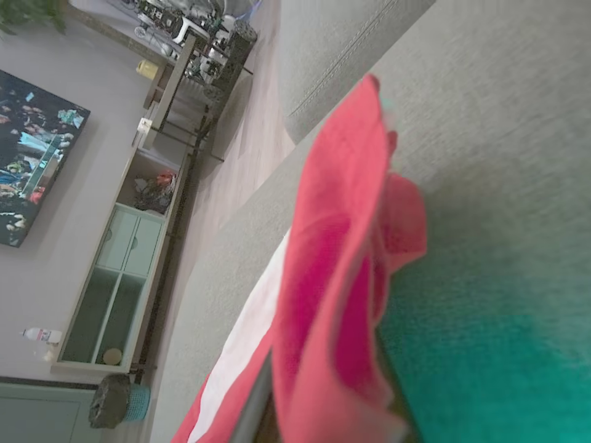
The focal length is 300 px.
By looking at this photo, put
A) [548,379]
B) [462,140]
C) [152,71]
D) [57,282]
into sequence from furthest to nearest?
[152,71] > [57,282] > [462,140] > [548,379]

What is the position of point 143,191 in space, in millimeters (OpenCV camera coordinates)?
(-1158, -223, 2460)

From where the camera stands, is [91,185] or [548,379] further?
[91,185]

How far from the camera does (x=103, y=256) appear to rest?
189.3 centimetres

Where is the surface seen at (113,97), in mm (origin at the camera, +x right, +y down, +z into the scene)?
(-1549, -1056, 2799)

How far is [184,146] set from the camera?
2559 millimetres

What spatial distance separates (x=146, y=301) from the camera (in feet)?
6.341

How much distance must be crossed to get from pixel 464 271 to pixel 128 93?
340.1 cm

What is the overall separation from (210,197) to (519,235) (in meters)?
2.105

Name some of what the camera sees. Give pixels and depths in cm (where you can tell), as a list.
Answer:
- red fabric (335, 247)
- low cabinet (114, 277): 192.1 cm

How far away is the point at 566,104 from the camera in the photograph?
0.278 feet

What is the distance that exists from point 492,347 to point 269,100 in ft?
5.889

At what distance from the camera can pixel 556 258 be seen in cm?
7.3

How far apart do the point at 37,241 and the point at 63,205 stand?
0.298 m

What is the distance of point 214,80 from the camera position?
2709 millimetres

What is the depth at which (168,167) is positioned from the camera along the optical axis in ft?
8.099

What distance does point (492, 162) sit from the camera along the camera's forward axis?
99mm

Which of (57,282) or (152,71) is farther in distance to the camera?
(152,71)
